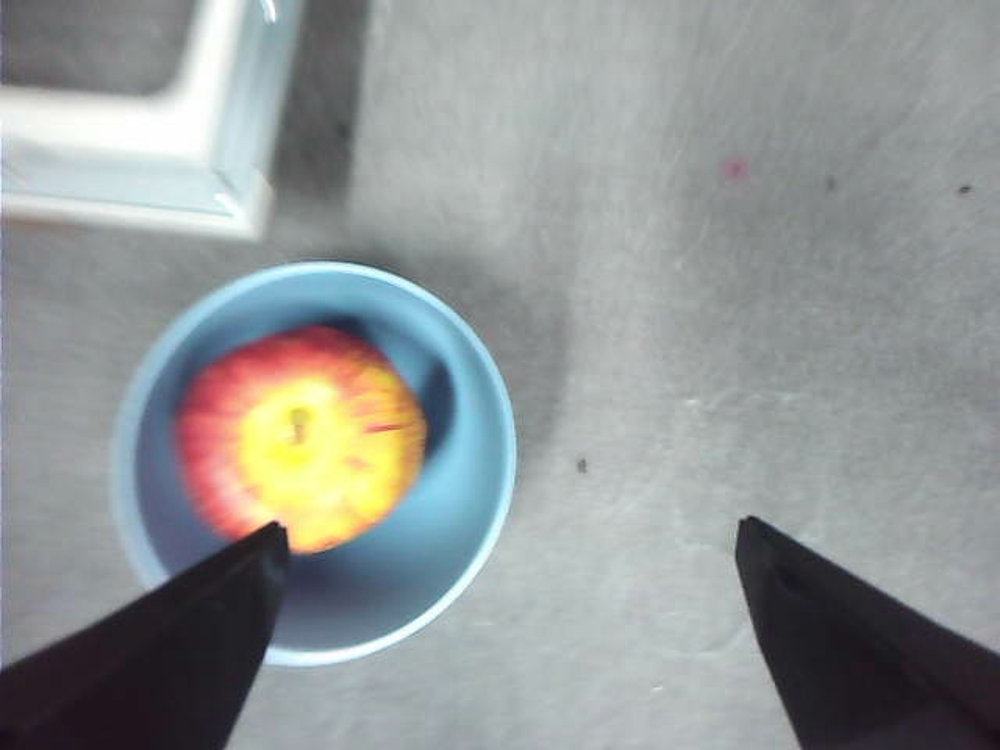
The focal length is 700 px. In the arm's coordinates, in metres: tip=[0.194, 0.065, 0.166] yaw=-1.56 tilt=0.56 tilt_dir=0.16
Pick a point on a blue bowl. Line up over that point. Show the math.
Blue bowl: at (455, 564)
Spot straight below the gripper: (546, 519)
Error right in the image ≈ -0.025 m
Error up in the image ≈ -0.013 m
Image right, in the arm's axes = (cos(yaw), sin(yaw)) = (cos(-1.56), sin(-1.56)) = (0.011, -1.000)
Image up, in the arm's axes = (-sin(yaw), cos(yaw)) = (1.000, 0.011)
Move = error right × image right + error up × image up = -0.025 × (0.011, -1.000) + (-0.013) × (1.000, 0.011) = (-0.013, 0.025) m
Target = tip + move = (0.194, 0.065) + (-0.013, 0.025) = (0.181, 0.090) m
Distance to move = √((-0.013)² + 0.025²) = 0.028 m
Lined up before moving (within 0.02 m)? 0.028 ≥ 0.02, so no
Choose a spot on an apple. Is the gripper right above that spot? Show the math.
Apple: at (305, 436)
Spot straight below the gripper: (546, 519)
Error right in the image ≈ -0.069 m
Error up in the image ≈ 0.025 m
Image right, in the arm's axes = (cos(yaw), sin(yaw)) = (cos(-1.56), sin(-1.56)) = (0.011, -1.000)
Image up, in the arm's axes = (-sin(yaw), cos(yaw)) = (1.000, 0.011)
Move = error right × image right + error up × image up = -0.069 × (0.011, -1.000) + 0.025 × (1.000, 0.011) = (0.024, 0.069) m
Target = tip + move = (0.194, 0.065) + (0.024, 0.069) = (0.218, 0.134) m
Distance to move = √(0.024² + 0.069²) = 0.073 m
Lined up (within 0.02 m)? 0.073 ≥ 0.02, so no
